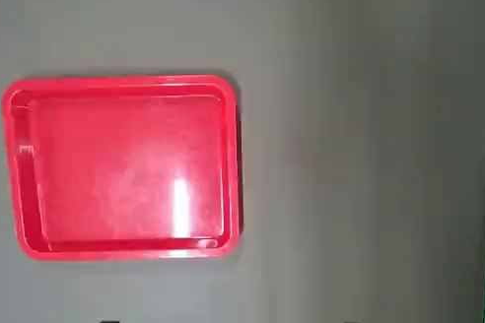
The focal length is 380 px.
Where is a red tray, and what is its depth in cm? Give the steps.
Location: (122, 162)
Edges: (9, 171), (236, 164)
Size in the image = √((236 − 9)² + (171 − 164)²) = 227 px
True size ≈ 34.3 cm
Depth = focal length × true size / size in the image = 380 × 34.3 / 227 = 57.4 cm
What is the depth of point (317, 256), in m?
0.61
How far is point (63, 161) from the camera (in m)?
0.59
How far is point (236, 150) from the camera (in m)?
0.56
